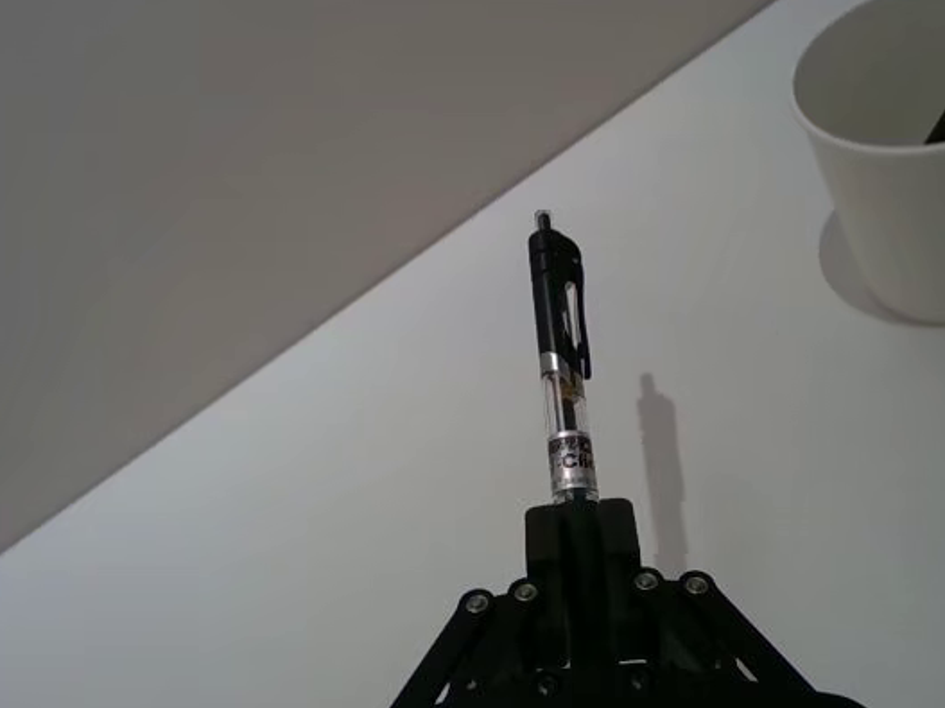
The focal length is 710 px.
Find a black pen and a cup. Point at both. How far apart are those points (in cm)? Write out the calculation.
Black pen: pixel (556, 260), depth ≈ 20.4 cm
Cup: pixel (940, 219), depth ≈ 24.2 cm
Gap across the image ≈ 13.4 cm
Depth gap = 24.2 − 20.4 = 3.8 cm
Total distance = √(gap across the image² + depth gap²) = √(13.4² + 3.8²) = 13.9 cm
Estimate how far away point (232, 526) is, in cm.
38.5
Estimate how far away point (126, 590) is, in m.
0.385
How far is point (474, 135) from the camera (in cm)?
45.0
